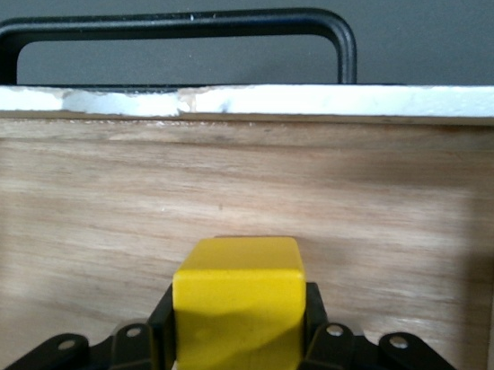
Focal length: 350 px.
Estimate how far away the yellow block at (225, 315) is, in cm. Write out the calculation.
Physical size ≈ 4.8 cm
Opposite edges: (175, 315), (303, 315)
Size in the image = 303 - 175 = 128 px
Distance from the camera = focal length · physical size / size in the image = 350 · 4.8 / 128 = 13.1 cm
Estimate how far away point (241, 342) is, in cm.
13.0
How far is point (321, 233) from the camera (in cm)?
17.4
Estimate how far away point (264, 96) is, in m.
0.104
